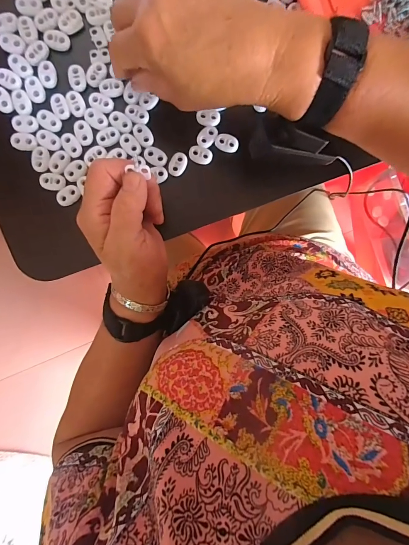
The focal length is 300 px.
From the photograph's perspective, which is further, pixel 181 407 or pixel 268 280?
pixel 268 280

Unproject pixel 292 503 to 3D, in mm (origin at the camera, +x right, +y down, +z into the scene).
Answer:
(47, 125, 162)

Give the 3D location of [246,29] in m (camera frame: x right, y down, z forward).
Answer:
(0.027, -0.154, 0.189)

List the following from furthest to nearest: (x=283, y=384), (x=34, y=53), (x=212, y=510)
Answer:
(x=34, y=53)
(x=283, y=384)
(x=212, y=510)

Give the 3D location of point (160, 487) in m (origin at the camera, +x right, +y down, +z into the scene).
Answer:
(-0.027, 0.131, 0.183)

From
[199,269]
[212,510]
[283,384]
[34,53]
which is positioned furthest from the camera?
[199,269]

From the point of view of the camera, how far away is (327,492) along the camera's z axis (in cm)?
16.0

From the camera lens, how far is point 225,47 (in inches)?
7.50

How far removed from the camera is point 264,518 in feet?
0.532

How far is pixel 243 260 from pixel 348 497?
24.7cm

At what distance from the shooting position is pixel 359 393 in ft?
0.612

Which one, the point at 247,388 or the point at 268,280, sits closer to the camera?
the point at 247,388

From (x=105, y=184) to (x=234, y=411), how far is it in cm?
18.4

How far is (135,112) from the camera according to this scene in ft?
0.925

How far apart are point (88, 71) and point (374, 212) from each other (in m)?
0.562

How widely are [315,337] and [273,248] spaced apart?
0.190 metres

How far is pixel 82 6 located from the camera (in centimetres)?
27.1

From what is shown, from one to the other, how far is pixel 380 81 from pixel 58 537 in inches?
15.04

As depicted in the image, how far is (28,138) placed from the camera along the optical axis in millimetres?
276

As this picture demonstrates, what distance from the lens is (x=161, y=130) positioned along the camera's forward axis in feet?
0.983

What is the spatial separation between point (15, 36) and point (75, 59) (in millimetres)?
52

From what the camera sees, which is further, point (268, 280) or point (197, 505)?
point (268, 280)

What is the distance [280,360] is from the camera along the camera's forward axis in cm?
21.8
